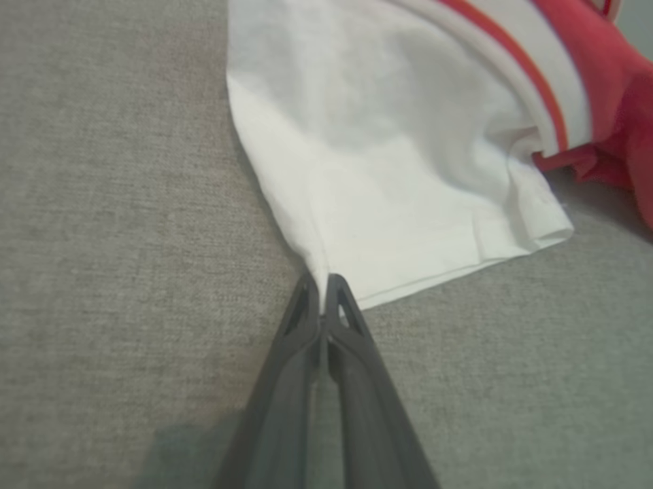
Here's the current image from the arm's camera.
Q1. The white sleeve at pixel (398, 170) — depth in centimetres?
A1. 12.7

Q2. How far is the point at (285, 252) from me, looking through this camera in centimetres?
A2. 10.6

Q3. Give me the depth of the point at (533, 195). Give it in centimetres.
A3. 12.9

Q4. Are the camera and the point at (486, 202) less than 32 centimetres apart? Write 1 for yes and 0 for no.
A4. 1

